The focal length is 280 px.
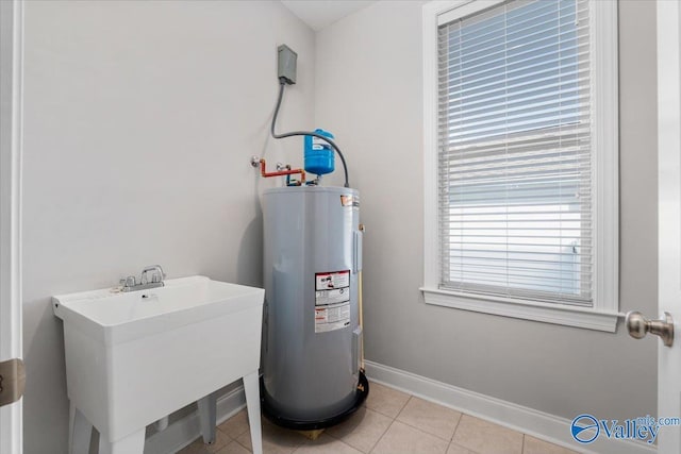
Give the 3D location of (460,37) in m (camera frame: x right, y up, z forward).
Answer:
(0.71, 1.13, 1.69)

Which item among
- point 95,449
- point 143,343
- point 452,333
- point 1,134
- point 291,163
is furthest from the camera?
point 291,163

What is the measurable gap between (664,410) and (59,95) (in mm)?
1965

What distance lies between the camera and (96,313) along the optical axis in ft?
3.33

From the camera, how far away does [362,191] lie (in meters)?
2.00

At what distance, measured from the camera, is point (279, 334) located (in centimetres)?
145

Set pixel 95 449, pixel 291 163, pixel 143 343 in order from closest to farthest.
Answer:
pixel 143 343 < pixel 95 449 < pixel 291 163

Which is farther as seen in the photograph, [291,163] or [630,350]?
[291,163]

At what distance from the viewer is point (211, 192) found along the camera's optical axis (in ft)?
4.92

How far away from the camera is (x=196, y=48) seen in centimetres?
143

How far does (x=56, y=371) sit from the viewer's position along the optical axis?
1.02 m

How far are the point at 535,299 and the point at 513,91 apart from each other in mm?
1114

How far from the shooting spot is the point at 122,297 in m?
1.08

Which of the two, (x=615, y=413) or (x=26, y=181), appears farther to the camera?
(x=615, y=413)

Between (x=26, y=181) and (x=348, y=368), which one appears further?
(x=348, y=368)

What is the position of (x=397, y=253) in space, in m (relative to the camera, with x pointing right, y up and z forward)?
(0.38, -0.18, 1.87)

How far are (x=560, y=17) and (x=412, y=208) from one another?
3.92ft

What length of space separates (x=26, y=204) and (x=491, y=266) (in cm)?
202

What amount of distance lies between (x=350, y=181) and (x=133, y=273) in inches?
54.8

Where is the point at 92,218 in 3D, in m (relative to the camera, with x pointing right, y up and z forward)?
(-0.96, 0.03, 1.09)

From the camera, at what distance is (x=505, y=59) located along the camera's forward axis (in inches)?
61.4

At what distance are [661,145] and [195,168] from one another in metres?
1.65

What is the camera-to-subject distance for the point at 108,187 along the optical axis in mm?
1136
